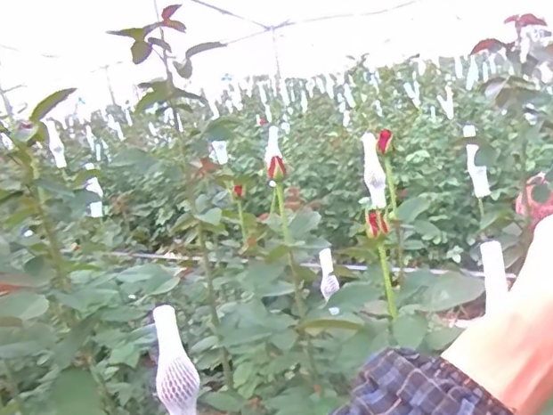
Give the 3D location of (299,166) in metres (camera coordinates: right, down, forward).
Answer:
(0.110, -0.196, 2.677)

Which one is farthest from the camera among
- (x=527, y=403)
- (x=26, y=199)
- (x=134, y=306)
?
(x=134, y=306)

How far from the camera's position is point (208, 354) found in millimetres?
683

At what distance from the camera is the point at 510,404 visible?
27.4cm

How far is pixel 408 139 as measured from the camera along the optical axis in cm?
239.3

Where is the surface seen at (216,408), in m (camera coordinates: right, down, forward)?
(-0.067, 0.227, 0.639)

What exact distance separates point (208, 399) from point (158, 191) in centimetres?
233.0

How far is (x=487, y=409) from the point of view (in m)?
0.270

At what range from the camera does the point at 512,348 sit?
28.1 cm

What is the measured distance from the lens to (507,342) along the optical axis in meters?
0.283

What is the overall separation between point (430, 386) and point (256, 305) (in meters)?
0.401

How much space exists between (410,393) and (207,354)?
44.6 cm

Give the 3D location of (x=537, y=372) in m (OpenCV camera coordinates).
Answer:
(0.129, 0.081, 0.279)

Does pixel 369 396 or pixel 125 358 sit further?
pixel 125 358

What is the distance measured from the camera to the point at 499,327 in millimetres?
289

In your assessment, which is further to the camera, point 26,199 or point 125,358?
point 125,358

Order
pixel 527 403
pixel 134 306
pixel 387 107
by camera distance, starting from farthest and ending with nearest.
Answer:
pixel 387 107 → pixel 134 306 → pixel 527 403

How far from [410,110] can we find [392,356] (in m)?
2.158

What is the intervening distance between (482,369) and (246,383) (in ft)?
2.139

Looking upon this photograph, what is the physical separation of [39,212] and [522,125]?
533 millimetres

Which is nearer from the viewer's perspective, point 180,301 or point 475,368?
point 475,368

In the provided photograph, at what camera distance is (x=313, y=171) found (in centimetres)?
271.4

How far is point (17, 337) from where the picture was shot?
1.046 feet
